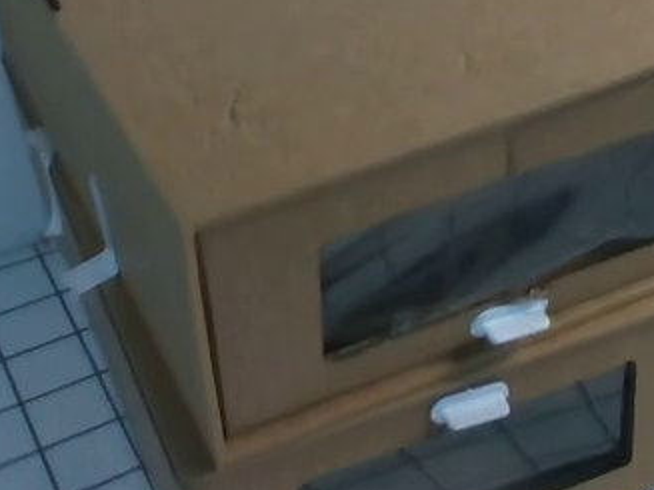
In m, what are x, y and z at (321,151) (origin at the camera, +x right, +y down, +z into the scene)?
(-0.002, -0.033, 0.419)

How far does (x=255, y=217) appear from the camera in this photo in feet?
1.342

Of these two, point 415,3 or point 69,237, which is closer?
point 415,3

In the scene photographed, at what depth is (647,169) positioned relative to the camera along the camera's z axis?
1.624 ft

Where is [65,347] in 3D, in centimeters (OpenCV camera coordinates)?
(-15.8, 6.2, 73.7)

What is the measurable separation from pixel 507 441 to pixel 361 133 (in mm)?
217

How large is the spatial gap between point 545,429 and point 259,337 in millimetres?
191

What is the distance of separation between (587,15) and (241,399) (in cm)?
20.2

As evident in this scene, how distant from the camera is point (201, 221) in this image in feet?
1.316

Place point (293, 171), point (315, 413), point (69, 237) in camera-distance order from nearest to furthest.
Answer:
point (293, 171) < point (315, 413) < point (69, 237)

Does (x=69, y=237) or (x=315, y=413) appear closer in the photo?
(x=315, y=413)

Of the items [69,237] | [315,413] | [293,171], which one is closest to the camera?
[293,171]

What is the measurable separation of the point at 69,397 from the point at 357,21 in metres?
0.336

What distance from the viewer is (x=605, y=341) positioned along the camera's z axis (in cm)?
55.4

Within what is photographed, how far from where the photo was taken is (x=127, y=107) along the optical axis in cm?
44.1

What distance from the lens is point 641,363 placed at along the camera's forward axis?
57.2cm

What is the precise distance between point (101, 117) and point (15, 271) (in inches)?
13.64

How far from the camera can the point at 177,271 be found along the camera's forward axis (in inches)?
16.88

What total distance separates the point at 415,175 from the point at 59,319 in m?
0.387

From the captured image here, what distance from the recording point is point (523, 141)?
1.445 feet

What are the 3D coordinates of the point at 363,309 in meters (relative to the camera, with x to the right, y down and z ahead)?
(0.014, 0.025, 0.479)

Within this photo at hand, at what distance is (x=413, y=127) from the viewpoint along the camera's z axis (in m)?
0.426

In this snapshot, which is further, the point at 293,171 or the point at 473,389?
the point at 473,389
